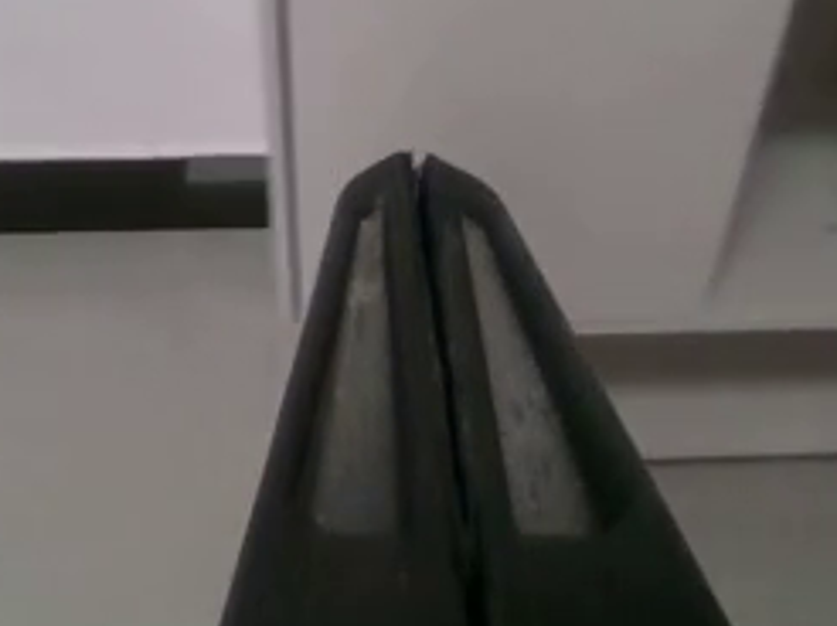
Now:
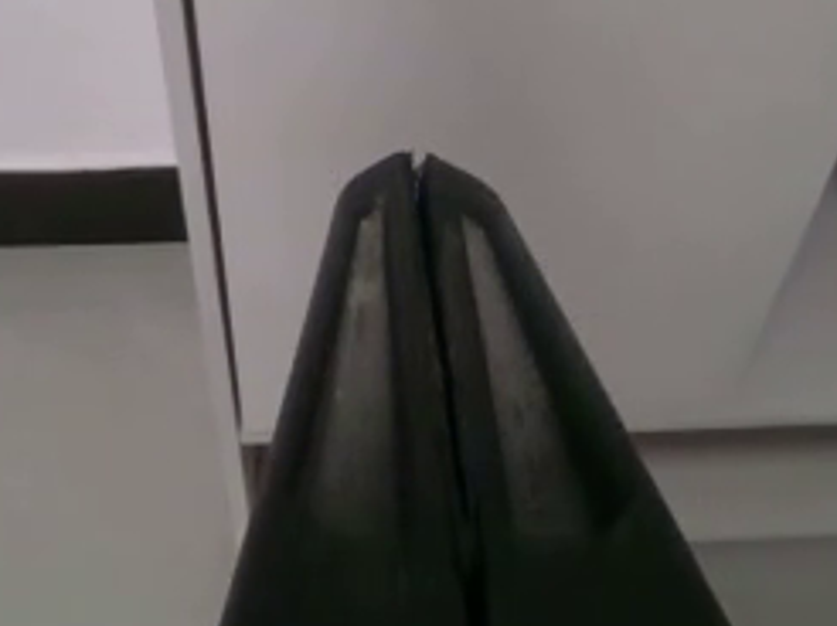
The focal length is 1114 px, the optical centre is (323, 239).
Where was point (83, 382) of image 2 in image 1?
[159, 333]
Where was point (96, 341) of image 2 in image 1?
[170, 301]
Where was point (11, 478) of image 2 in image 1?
[100, 407]
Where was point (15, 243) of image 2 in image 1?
[97, 223]
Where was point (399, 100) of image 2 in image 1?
[454, 8]
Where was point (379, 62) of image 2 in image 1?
out of view
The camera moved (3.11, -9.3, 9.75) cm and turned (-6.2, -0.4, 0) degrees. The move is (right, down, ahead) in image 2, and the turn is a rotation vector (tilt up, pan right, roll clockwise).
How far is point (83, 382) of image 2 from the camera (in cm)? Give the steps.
Match in image 1: (159, 333)
Lens distortion: small
With the camera's turn undone = (159, 333) rotated by (6.2, 0.4, 0) degrees = (167, 212)
Disparity in y = 212 - 382 = -170 px
Pixels from centre = 212 - 239 = -27 px
Depth = (focal length × move down - pixels from centre × move ahead) / disparity = (1114 × (-9.3) - (-27) × 9.75) / (-170) = (-10360.2 - (-263.25)) / (-170) = -10096.95 / (-170) = 59.4 cm
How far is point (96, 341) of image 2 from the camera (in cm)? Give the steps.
Match in image 1: (170, 301)
Lens distortion: small
With the camera's turn undone = (170, 301) rotated by (6.2, 0.4, 0) degrees = (178, 180)
Disparity in y = 180 - 341 = -161 px
Pixels from centre = 180 - 239 = -59 px
Depth = (focal length × move down - pixels from centre × move ahead) / disparity = (1114 × (-9.3) - (-59) × 9.75) / (-161) = (-10360.2 - (-575.25)) / (-161) = -9784.95 / (-161) = 60.8 cm
